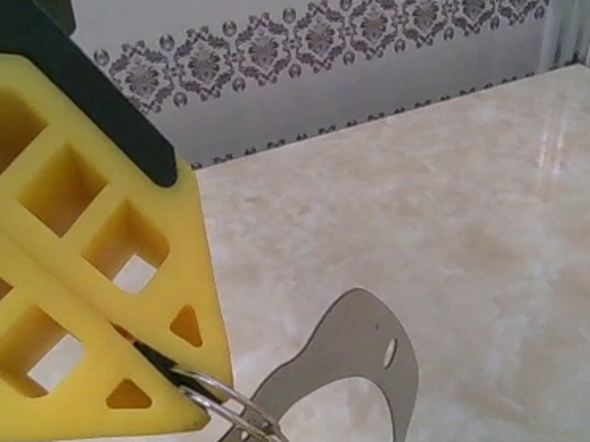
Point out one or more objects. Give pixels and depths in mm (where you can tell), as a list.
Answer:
- keyring (361, 350)
- walls (329, 24): 636 mm

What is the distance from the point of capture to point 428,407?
351 mm

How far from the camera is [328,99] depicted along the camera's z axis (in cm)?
67.9

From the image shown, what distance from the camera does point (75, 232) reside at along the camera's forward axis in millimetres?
87

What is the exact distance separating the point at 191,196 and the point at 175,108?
547mm

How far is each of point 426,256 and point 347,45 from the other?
11.34 inches

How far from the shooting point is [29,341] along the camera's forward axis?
8.9 centimetres

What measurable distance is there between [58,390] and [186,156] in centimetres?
58.0

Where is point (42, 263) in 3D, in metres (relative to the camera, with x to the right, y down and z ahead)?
(-0.034, 0.006, 0.085)

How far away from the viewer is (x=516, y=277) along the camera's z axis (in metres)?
0.431

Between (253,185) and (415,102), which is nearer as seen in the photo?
(253,185)

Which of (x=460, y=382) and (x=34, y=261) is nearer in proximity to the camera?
(x=34, y=261)

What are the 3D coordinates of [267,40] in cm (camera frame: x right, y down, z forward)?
(-2.6, -17.4, 62.2)

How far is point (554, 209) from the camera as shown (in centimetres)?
48.8

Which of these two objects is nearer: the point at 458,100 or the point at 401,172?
the point at 401,172

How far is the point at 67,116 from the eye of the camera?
0.087 metres

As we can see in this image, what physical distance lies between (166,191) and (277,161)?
1.634ft

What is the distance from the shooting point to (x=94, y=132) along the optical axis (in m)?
0.088
